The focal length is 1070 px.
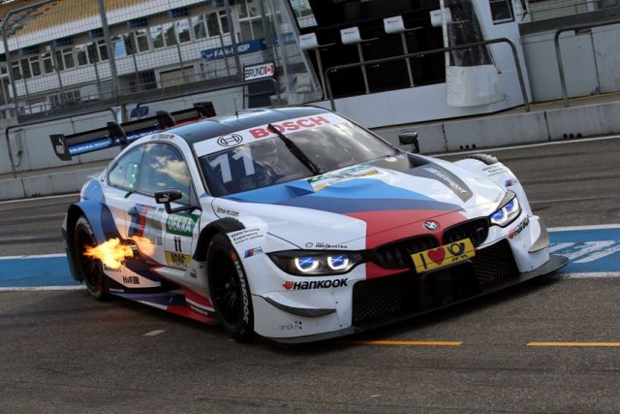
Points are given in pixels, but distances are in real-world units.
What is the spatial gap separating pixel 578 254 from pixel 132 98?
57.3 ft

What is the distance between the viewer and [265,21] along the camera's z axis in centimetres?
2311

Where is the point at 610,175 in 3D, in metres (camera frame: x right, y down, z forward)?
(3.35, -0.35, 11.91)

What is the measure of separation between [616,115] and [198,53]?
10.5 m

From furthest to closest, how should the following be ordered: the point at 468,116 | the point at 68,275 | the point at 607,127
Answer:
the point at 468,116, the point at 607,127, the point at 68,275

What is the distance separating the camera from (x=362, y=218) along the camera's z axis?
6.82 metres

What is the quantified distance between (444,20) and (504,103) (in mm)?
1872

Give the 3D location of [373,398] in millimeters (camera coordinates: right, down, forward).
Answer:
(330, 998, 5559)

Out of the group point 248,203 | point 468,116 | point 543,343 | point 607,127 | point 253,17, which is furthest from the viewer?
point 253,17

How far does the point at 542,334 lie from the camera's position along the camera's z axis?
6188mm

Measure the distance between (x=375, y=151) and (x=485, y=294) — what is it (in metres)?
1.91

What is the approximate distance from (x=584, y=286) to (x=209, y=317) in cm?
263

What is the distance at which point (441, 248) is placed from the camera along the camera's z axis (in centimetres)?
672

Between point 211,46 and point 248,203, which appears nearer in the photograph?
point 248,203

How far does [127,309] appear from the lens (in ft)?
30.3

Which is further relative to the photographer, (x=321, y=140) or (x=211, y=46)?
(x=211, y=46)

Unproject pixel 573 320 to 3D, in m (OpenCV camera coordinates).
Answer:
(1.57, 0.68, 6.38)

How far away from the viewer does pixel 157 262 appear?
8398 mm

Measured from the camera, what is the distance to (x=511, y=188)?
7.78m

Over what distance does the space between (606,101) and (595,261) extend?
987 cm

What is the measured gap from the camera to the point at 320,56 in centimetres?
2364

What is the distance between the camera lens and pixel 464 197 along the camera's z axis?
7.16 meters

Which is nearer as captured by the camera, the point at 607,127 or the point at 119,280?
the point at 119,280
